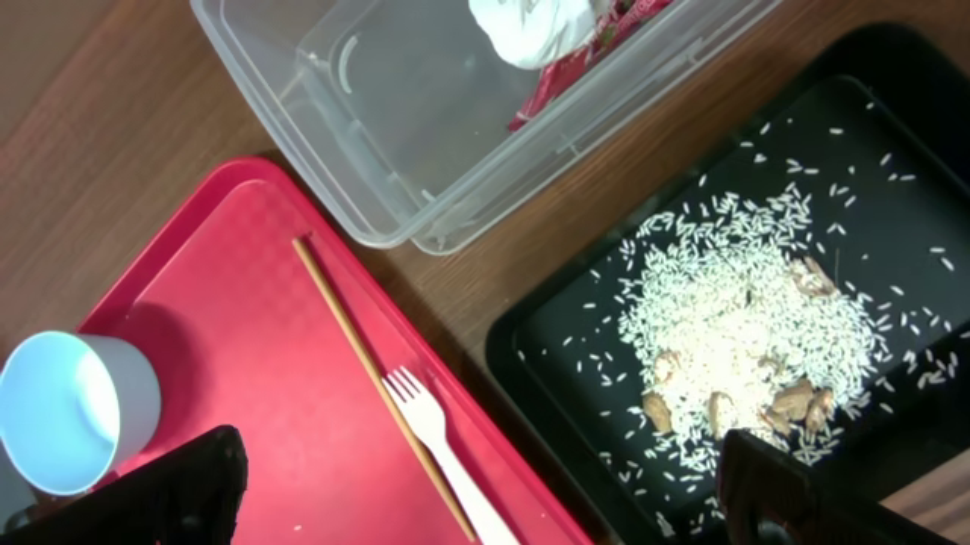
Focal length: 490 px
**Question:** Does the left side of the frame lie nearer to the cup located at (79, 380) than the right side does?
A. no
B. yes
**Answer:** B

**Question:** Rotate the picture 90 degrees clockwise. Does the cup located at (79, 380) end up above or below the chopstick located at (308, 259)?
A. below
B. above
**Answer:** B

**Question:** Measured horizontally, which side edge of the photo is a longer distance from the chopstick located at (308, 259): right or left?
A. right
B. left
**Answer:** A

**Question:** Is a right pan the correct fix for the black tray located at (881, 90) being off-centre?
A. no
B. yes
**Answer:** B

